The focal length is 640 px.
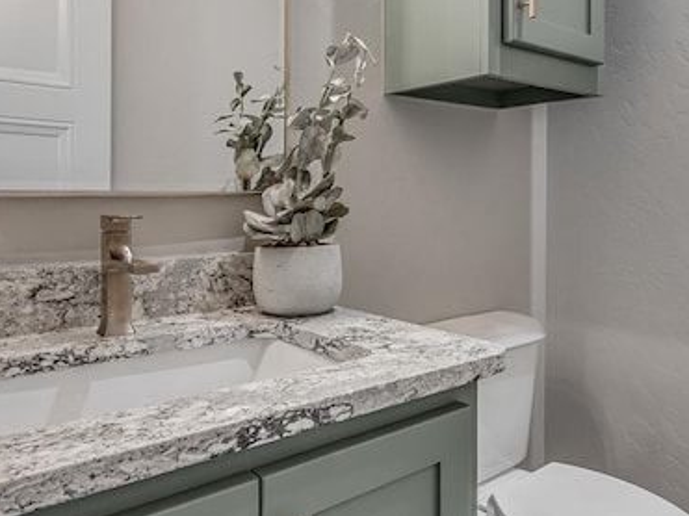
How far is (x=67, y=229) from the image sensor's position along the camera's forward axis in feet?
3.56

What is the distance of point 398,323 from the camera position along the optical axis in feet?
3.44

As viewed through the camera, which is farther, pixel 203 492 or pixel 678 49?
pixel 678 49

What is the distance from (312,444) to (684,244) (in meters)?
1.16

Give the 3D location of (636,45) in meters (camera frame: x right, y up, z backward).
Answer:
(0.75, 0.55, -1.54)

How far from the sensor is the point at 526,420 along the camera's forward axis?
4.82 feet

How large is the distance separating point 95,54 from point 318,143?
388 millimetres

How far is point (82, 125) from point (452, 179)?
32.8 inches

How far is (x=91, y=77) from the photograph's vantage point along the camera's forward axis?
109 centimetres

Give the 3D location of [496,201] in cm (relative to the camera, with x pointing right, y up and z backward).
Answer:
(41, 15, -168)

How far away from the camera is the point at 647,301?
5.15 ft

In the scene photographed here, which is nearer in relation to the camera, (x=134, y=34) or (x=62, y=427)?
(x=62, y=427)

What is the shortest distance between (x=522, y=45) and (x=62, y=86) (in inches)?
31.9

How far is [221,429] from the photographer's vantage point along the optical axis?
2.07 feet

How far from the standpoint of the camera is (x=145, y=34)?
1134 mm

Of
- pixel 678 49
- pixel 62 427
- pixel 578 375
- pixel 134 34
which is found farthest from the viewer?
pixel 578 375

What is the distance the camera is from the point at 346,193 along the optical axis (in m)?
1.37

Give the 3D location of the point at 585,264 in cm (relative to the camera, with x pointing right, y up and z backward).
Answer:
(66, -2, -170)

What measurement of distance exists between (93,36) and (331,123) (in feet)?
1.34

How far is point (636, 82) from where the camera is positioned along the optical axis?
1.54 m

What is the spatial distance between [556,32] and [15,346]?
1.08 metres

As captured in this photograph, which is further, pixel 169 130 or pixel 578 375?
pixel 578 375

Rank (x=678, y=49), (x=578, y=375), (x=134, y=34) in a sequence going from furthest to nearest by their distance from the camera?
1. (x=578, y=375)
2. (x=678, y=49)
3. (x=134, y=34)
